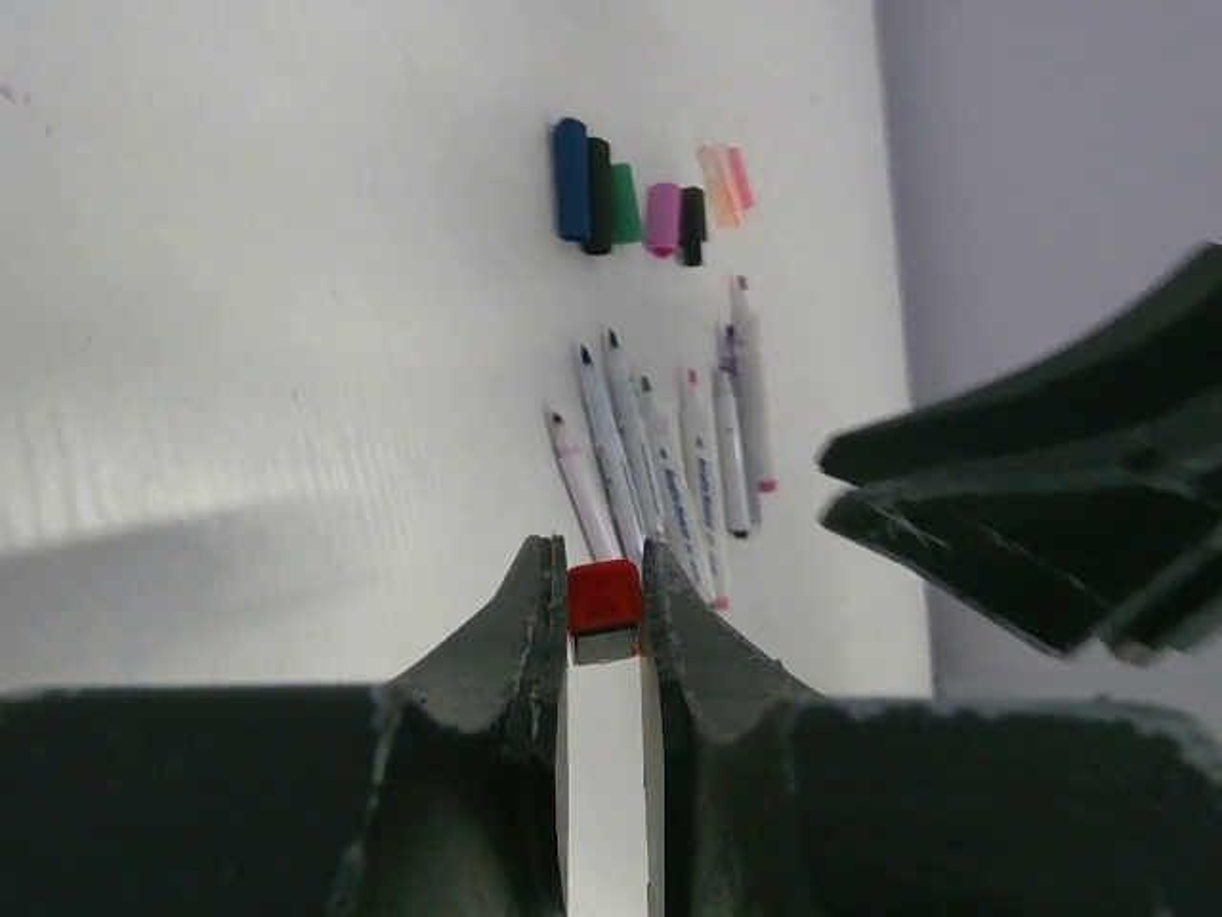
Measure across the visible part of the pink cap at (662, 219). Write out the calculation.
Physical span ~ 3.2 cm
Opposite edges: (660, 257), (664, 184)
Span in the image = sqrt((664 - 660)**2 + (257 - 184)**2) = 73 px
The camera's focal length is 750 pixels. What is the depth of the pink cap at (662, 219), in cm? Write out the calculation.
Depth = focal length * physical span / span in the image = 750 * 3.2 / 73 = 32.9 cm
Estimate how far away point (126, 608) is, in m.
0.156
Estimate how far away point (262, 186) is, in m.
0.183
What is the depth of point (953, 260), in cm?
64.2
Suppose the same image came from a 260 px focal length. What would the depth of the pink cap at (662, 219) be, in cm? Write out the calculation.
Depth = focal length * physical span / span in the image = 260 * 3.2 / 73 = 11.4 cm
